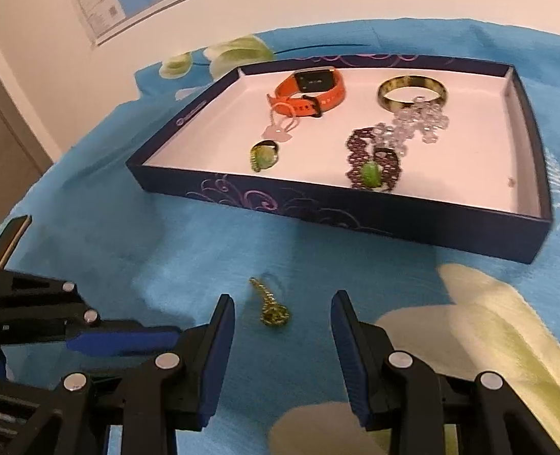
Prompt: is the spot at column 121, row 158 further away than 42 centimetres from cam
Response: No

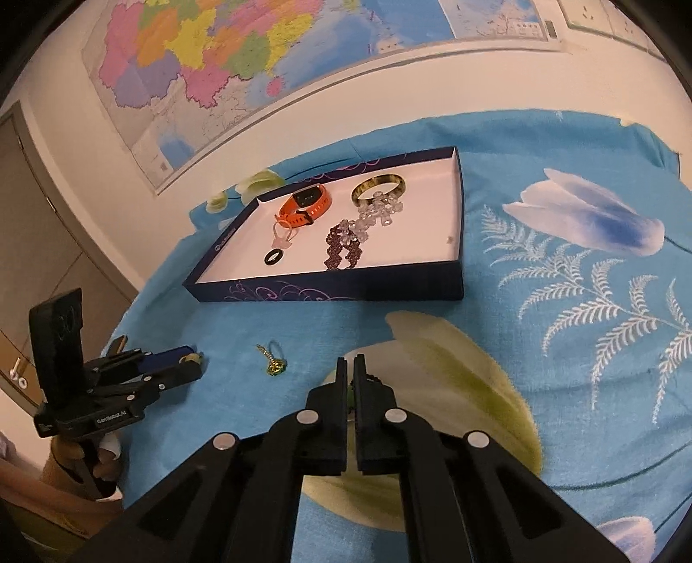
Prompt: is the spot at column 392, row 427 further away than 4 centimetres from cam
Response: Yes

